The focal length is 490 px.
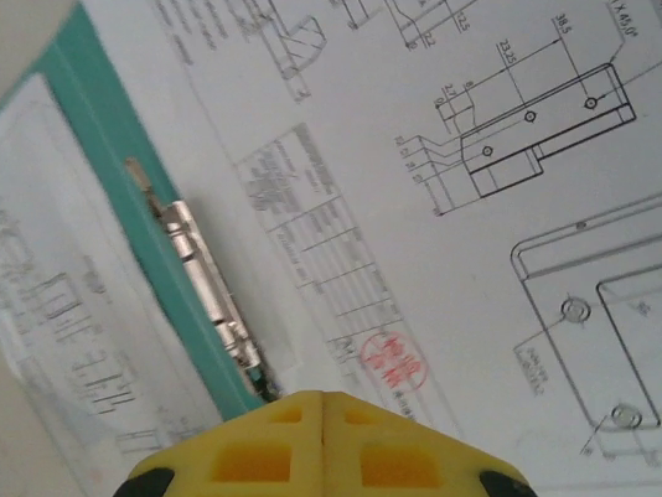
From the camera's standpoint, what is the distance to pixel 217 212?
0.197 meters

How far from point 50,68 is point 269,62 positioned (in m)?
0.128

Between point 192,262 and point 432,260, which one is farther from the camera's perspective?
point 192,262

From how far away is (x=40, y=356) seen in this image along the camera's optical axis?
1.076 ft

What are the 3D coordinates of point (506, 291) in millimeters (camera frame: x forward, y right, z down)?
(148, 53, 13)

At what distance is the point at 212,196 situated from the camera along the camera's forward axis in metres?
0.195

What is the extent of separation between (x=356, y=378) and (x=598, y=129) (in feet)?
0.392

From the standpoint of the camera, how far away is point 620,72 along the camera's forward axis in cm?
11.5

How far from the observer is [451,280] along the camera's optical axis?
0.511 feet

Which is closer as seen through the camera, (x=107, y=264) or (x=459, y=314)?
(x=459, y=314)

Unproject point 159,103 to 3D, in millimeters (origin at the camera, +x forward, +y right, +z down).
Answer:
(193, -69, -58)

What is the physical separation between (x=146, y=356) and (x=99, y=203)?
0.278ft

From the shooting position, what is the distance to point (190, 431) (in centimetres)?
26.3

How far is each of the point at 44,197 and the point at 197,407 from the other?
0.141 meters

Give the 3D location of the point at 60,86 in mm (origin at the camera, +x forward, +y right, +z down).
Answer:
(222, -127, -76)

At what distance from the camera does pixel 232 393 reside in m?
0.233

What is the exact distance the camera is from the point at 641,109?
0.116 m

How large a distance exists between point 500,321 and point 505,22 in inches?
3.37

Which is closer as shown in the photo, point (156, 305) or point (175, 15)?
point (175, 15)

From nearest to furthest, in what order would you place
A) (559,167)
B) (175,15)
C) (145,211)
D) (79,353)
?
(559,167) → (175,15) → (145,211) → (79,353)

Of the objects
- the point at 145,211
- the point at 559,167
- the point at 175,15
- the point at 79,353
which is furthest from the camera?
the point at 79,353

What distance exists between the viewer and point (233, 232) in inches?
7.73

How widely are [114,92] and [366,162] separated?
0.121m
